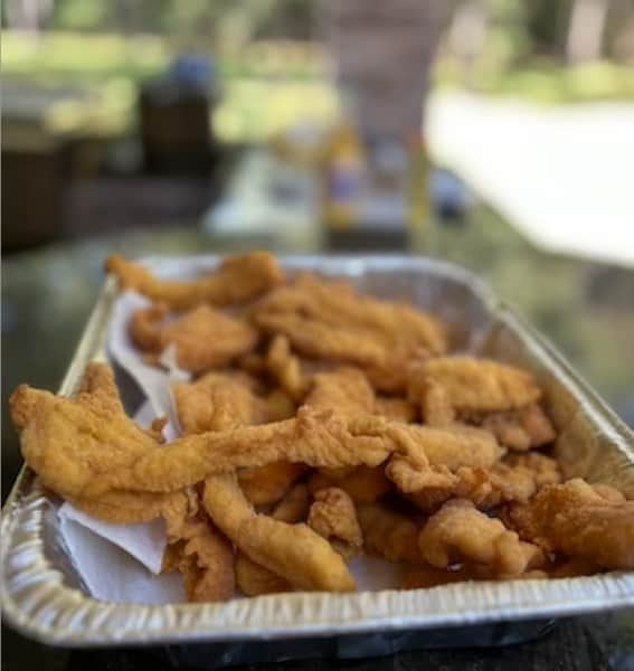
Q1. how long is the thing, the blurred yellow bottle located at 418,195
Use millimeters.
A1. 250 mm

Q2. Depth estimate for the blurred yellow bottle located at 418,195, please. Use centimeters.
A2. 271.8 cm

